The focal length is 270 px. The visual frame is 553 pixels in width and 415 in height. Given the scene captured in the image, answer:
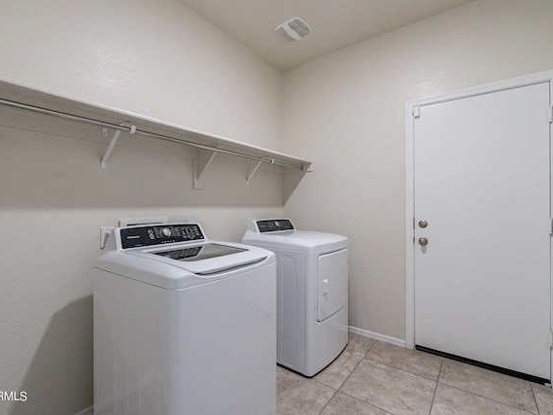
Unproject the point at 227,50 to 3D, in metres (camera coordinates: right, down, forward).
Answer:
(-0.42, -1.35, 2.27)

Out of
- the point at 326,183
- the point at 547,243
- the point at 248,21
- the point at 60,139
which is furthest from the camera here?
the point at 326,183

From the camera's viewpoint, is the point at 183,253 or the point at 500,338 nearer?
the point at 183,253

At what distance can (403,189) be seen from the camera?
7.33 ft

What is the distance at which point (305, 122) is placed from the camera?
9.18ft

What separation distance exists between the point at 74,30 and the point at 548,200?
2921mm

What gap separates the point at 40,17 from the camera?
1232 millimetres

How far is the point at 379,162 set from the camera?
2.35 m

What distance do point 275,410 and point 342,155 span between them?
6.68 ft

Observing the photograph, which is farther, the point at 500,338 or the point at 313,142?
the point at 313,142

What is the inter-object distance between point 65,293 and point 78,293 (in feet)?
0.18

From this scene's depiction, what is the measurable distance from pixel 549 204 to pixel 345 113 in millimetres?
1595

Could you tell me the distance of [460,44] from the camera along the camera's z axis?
2010 mm

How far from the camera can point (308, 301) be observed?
1.78m

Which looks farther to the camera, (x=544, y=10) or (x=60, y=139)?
(x=544, y=10)

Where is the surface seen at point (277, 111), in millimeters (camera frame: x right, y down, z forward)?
(6, -1048, 2904)

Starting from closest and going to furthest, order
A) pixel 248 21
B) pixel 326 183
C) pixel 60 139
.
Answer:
pixel 60 139 < pixel 248 21 < pixel 326 183

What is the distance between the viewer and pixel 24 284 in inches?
46.9

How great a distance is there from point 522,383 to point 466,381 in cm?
34

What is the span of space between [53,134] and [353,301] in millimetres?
2496

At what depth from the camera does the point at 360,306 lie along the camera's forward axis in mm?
2446

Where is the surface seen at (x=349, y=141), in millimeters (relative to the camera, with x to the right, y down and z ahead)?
(677, -617, 2512)

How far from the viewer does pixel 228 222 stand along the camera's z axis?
2.26 meters
